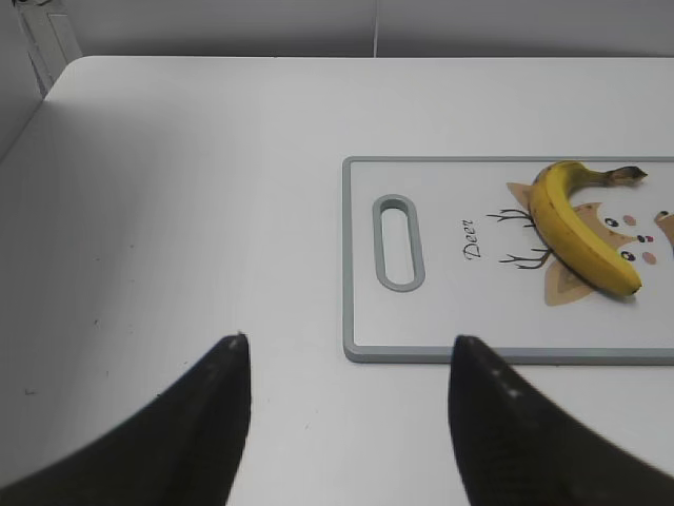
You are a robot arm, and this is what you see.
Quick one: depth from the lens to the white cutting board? about 17.0 inches
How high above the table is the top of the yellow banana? about 1.5 inches
